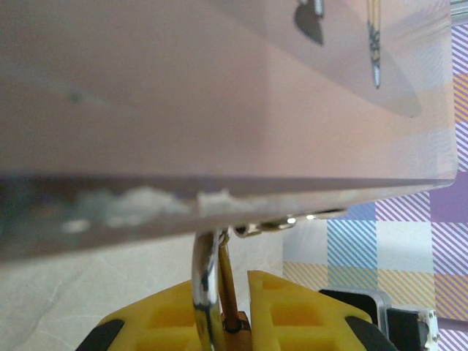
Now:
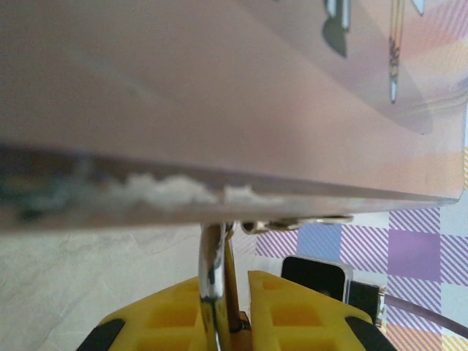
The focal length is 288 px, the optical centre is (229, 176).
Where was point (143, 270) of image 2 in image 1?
[151, 243]
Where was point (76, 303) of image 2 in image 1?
[69, 284]
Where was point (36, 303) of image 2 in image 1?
[12, 288]
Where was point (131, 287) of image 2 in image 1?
[139, 261]
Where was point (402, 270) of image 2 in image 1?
[447, 217]
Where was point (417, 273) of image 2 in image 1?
[466, 219]
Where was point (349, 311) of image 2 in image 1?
on the gripper
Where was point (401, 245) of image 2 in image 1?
[444, 190]
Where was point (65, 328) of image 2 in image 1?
[60, 313]
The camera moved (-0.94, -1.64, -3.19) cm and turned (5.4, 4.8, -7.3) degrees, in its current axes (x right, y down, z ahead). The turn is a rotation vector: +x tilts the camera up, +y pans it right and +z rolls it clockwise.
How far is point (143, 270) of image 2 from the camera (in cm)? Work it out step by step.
Match in image 1: (151, 243)
Lens distortion: small
With the camera's turn undone = (151, 243) rotated by (-5.4, -4.8, 7.3) degrees = (112, 262)
Parallax in x = 112 − 143 = -31 px
Pixels from centre = 112 − 229 = -117 px
Depth = (focal length × move right − pixels from centre × move ahead) / parallax = (288 × (-0.94) − (-117) × (-3.19)) / (-31) = (-270.72 − 373.23) / (-31) = -643.95 / (-31) = 20.8 cm
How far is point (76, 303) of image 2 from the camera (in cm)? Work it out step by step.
Match in image 1: (69, 284)
Lens distortion: small
With the camera's turn undone = (69, 284) rotated by (-5.4, -4.8, 7.3) degrees = (13, 298)
Parallax in x = 13 − 76 = -63 px
Pixels from centre = 13 − 229 = -216 px
Depth = (focal length × move right − pixels from centre × move ahead) / parallax = (288 × (-0.94) − (-216) × (-3.19)) / (-63) = (-270.72 − 689.04) / (-63) = -959.76 / (-63) = 15.2 cm
